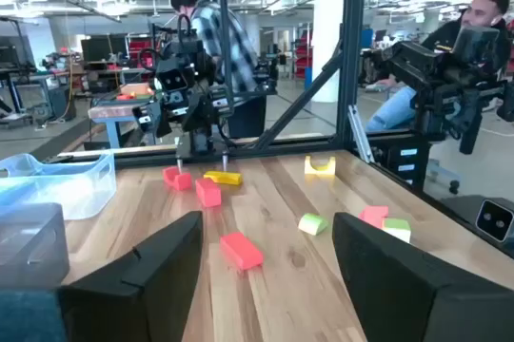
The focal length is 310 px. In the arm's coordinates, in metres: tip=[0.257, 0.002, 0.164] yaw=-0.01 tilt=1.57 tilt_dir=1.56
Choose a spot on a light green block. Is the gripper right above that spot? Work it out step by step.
Light green block: pixel (312, 223)
Spot straight below the gripper: below the picture
Gap right in the picture: about 0.074 m
Gap up in the picture: about 0.287 m
Picture right, in the arm's axes = (cos(yaw), sin(yaw)) = (cos(-0.01), sin(-0.01)) = (1.000, -0.010)
Picture up, in the arm's axes = (-sin(yaw), cos(yaw)) = (0.010, 1.000)
Move = gap right * picture right + gap up * picture up = 0.074 * (1.000, -0.010) + 0.287 * (0.010, 1.000) = (0.077, 0.286) m
Goal = tip + move = (0.257, 0.002) + (0.077, 0.286) = (0.334, 0.288) m
Length of the move = sqrt(0.077^2 + 0.286^2) = 0.296 m
Lined up (within 0.02 m)? 0.296 >= 0.02, so no
